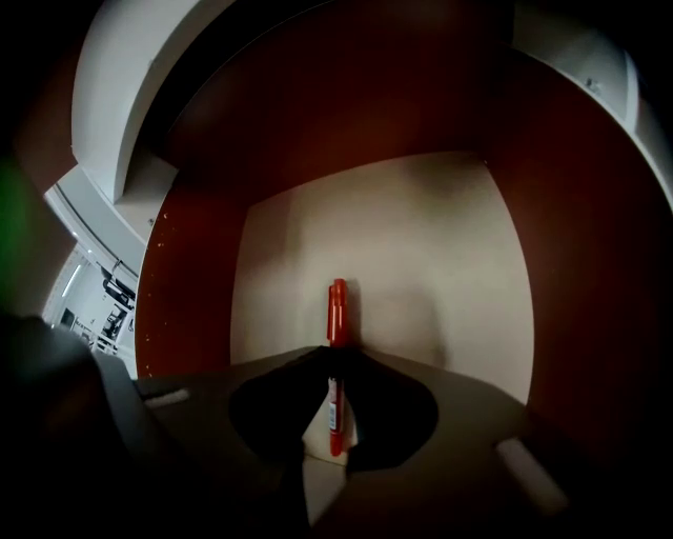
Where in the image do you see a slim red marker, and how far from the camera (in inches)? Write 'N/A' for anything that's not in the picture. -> [337, 312], 4.4 inches
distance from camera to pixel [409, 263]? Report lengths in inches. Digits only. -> 4.4
